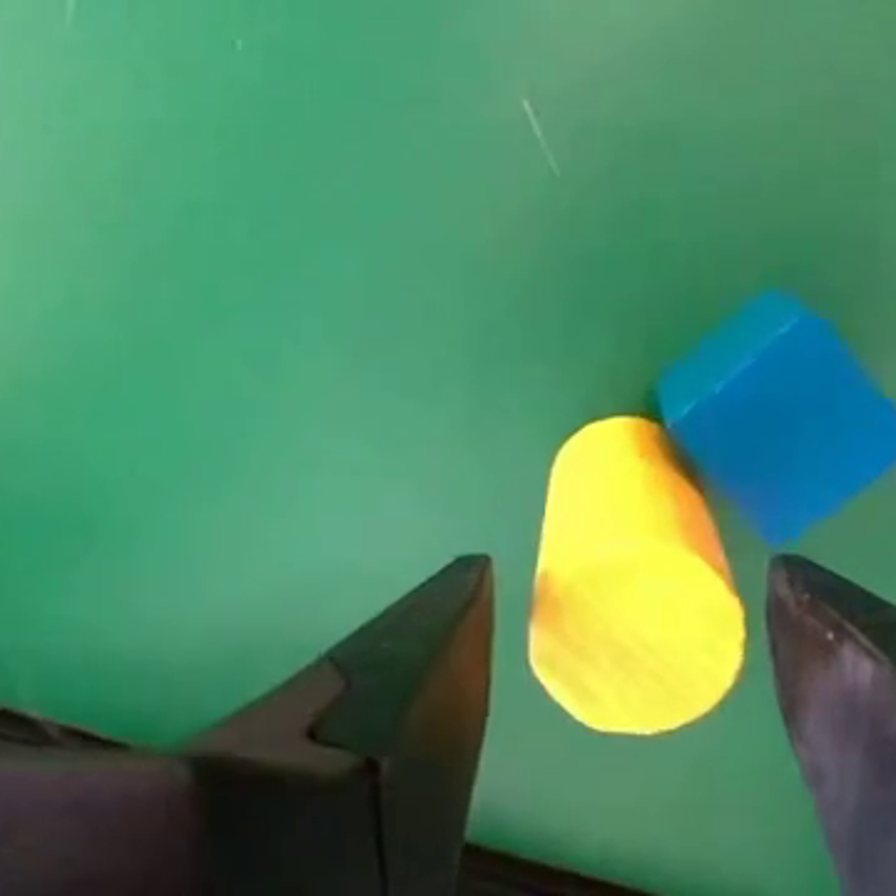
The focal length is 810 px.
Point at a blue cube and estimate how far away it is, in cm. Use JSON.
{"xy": [785, 409], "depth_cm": 13.2}
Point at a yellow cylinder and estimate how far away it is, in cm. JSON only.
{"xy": [633, 573], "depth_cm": 10.9}
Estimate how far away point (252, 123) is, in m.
0.147
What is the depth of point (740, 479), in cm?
13.6
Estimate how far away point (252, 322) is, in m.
0.160
